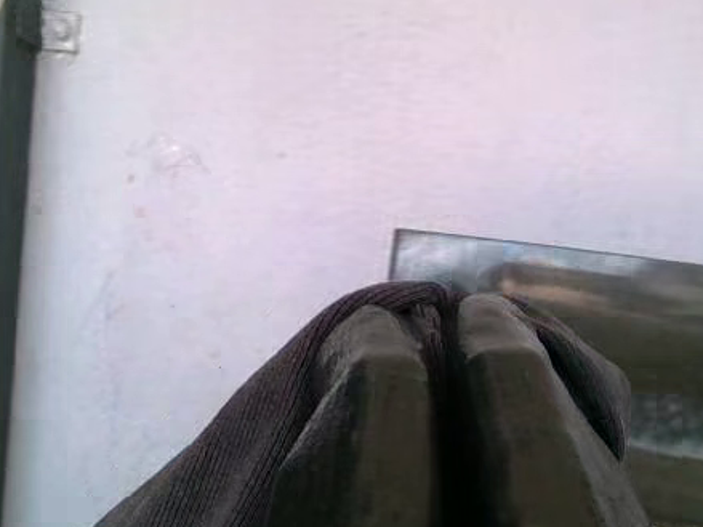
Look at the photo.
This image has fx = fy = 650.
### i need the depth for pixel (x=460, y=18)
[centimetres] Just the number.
49.9

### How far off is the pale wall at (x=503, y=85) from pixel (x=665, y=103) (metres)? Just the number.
0.121

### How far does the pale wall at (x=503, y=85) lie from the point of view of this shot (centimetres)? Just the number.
49.8

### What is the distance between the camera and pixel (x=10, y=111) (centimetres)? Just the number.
54.2

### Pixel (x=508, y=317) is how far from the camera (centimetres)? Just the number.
9.2

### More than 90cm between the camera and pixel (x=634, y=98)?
No.

